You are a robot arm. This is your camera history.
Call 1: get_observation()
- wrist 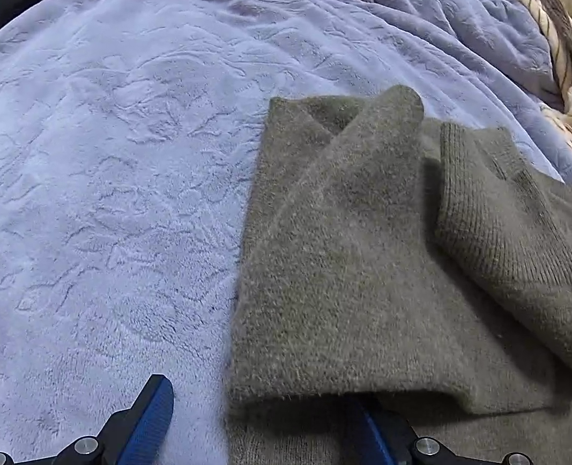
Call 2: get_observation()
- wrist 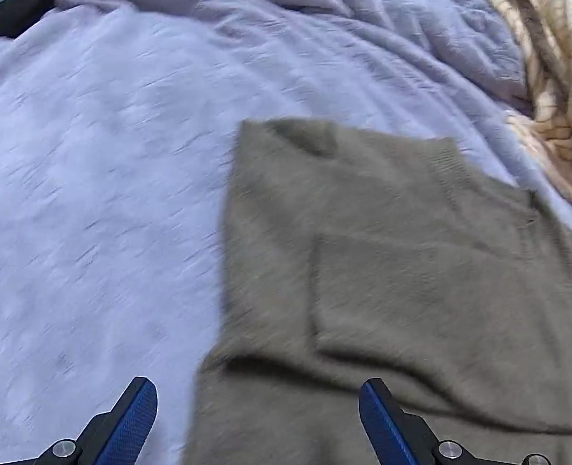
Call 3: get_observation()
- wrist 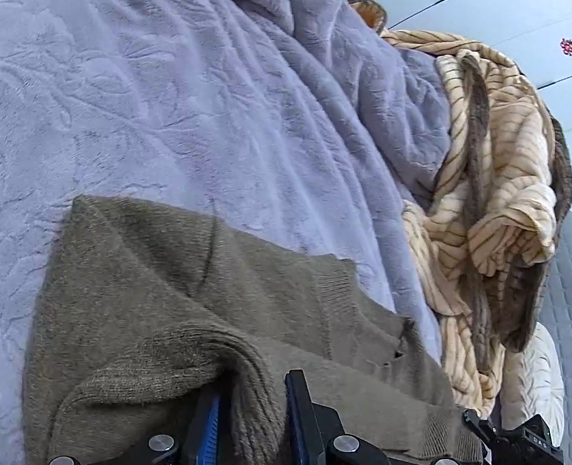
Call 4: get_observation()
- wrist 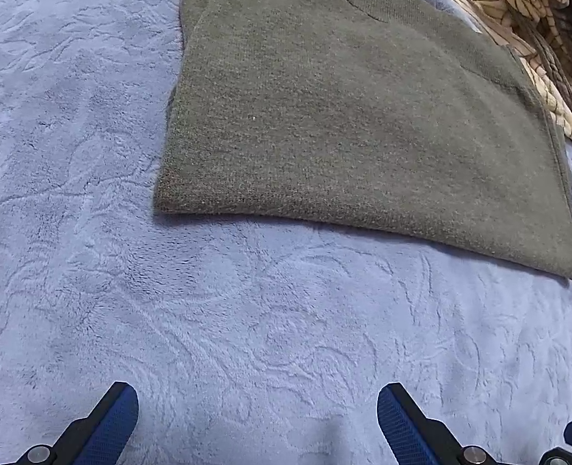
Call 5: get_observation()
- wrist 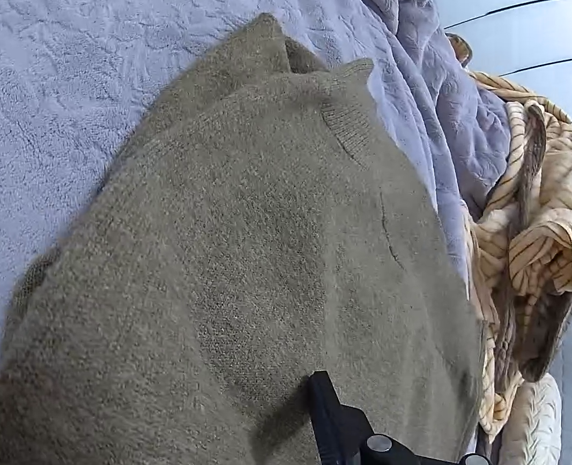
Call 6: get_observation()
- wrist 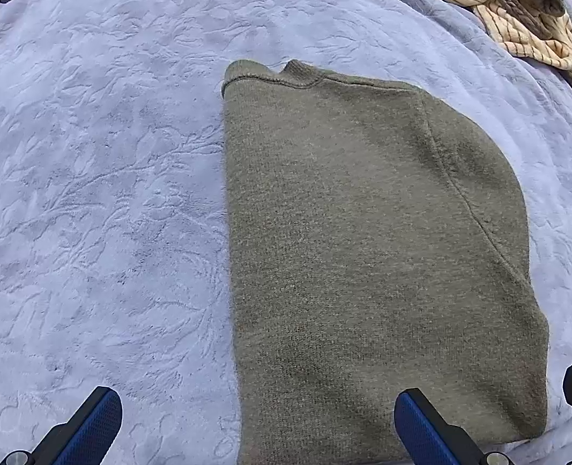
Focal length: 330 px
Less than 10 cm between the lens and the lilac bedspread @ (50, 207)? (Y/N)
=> N
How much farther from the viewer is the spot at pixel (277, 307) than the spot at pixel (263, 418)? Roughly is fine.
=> 2 cm
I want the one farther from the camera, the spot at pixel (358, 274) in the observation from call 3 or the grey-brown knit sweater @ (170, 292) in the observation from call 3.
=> The spot at pixel (358, 274) in the observation from call 3
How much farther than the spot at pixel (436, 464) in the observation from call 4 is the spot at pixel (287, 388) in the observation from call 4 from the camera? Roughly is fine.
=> 7 cm
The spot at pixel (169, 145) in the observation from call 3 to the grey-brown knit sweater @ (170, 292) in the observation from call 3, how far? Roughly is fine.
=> 8 cm
